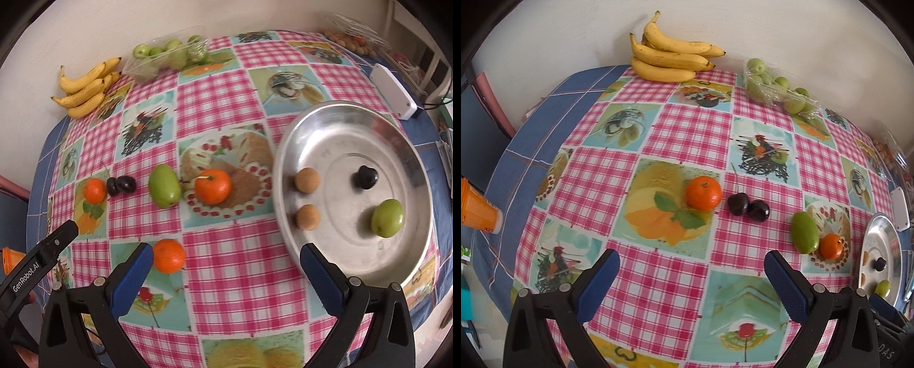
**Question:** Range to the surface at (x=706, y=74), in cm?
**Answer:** 34.6cm

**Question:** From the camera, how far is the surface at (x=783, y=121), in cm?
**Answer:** 27.8cm

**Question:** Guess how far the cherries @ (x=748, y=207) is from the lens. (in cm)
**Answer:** 19.3cm

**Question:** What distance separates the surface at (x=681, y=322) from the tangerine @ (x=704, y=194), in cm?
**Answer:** 14.5cm

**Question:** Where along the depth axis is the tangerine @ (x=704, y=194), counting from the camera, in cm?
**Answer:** 18.3cm

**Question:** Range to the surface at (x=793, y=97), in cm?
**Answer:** 24.4cm

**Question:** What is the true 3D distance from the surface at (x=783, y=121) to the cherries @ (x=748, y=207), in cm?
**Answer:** 21.6cm

